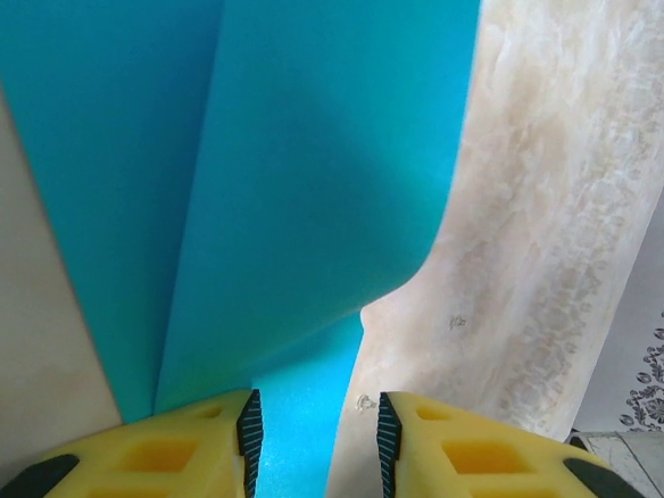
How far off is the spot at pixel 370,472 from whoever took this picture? It's roughly 15 centimetres from the lens.
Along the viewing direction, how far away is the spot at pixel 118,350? It's about 7 centimetres away.
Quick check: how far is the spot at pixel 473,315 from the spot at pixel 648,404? Just about 53 centimetres.
